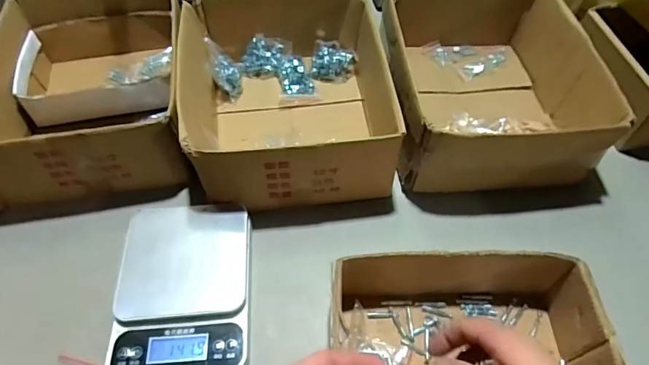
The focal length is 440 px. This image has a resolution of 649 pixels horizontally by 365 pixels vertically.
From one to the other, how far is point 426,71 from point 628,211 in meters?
0.36

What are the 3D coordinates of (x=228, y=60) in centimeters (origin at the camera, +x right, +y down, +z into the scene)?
(-15.0, -19.1, 68.5)

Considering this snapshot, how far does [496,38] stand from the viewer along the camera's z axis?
2.516 feet

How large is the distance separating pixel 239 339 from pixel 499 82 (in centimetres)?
55.0

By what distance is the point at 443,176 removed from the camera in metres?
0.55

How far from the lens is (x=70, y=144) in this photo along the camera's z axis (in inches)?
20.09

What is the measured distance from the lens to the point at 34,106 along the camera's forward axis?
24.82 inches

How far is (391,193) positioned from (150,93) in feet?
1.27

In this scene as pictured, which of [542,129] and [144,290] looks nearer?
[144,290]

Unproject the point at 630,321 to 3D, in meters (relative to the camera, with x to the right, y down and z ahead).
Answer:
(0.359, 0.163, 0.515)

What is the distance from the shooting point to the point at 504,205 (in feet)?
1.96

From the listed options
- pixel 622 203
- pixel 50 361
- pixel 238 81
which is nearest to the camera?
pixel 50 361

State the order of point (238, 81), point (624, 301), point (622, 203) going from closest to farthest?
point (624, 301), point (622, 203), point (238, 81)

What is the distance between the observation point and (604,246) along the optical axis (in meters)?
0.56

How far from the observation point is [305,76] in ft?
2.30

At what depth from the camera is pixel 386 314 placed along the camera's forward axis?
49.0 cm

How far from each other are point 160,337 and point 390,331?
24.6 centimetres

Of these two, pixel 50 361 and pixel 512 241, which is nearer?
pixel 50 361

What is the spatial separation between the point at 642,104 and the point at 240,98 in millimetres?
569

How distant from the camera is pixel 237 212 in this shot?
21.41 inches

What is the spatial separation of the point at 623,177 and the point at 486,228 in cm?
20.7

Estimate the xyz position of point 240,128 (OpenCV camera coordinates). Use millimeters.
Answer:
(-128, -81, 665)

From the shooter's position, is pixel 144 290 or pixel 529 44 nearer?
pixel 144 290
